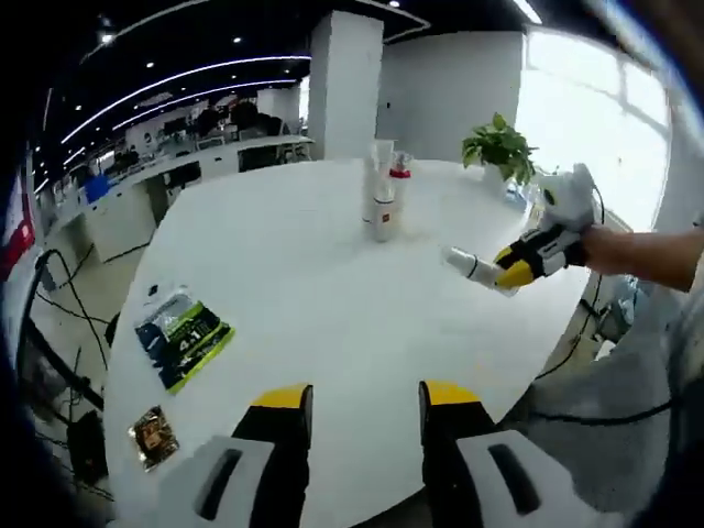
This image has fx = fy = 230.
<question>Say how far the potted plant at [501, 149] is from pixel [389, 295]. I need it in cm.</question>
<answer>approx. 95.3 cm</answer>
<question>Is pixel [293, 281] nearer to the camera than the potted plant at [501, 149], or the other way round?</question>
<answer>pixel [293, 281]</answer>
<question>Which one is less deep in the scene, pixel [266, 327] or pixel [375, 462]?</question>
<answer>pixel [375, 462]</answer>
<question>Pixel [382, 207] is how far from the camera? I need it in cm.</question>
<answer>approx. 38.8 cm</answer>
